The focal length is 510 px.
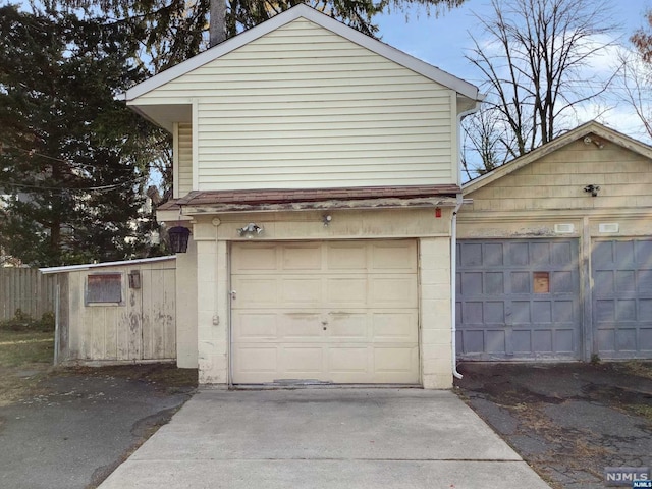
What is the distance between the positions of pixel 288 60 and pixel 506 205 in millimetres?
4574

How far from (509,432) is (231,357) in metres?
4.06

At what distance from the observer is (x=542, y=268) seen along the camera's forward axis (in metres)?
9.09

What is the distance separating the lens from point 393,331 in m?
7.66

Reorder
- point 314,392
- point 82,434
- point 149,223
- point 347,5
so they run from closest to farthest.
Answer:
point 82,434 → point 314,392 → point 347,5 → point 149,223

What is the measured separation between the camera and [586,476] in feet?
14.8

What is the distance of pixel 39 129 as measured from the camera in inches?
595

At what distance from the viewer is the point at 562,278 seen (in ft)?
29.7

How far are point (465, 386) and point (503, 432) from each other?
1932mm

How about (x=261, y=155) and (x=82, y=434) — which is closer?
(x=82, y=434)

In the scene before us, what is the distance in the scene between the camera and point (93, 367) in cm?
917

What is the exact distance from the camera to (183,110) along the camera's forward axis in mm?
8180

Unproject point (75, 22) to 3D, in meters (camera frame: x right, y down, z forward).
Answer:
(-7.47, -6.62, 15.11)

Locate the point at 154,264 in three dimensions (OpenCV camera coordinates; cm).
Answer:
(-319, 37, 941)

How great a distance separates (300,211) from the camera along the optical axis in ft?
24.2

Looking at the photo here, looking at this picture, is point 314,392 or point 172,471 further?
point 314,392

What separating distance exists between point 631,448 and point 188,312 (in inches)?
267

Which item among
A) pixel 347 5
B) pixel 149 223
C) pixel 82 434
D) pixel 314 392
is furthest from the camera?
pixel 149 223

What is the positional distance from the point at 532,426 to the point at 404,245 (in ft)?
9.99

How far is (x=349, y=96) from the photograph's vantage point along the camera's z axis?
25.6 feet

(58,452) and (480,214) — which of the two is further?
(480,214)

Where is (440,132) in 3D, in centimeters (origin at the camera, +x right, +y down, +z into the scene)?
(174, -170, 769)

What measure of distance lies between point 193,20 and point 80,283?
25.8ft
